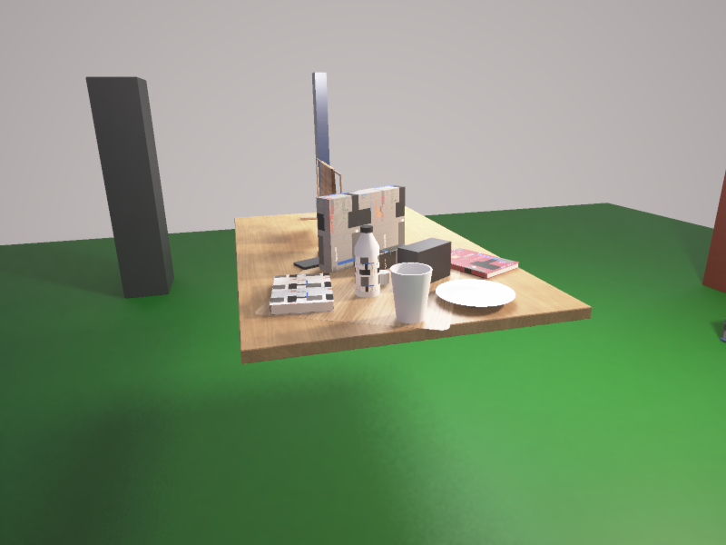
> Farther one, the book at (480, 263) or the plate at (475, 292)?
The book
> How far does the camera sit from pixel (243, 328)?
105 centimeters
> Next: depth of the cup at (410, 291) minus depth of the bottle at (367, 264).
-16 centimeters
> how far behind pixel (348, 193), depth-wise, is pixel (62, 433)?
66 centimeters
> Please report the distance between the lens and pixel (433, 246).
128 centimeters
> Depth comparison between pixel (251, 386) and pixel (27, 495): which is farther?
Pixel (251, 386)
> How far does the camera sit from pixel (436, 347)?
278 centimeters
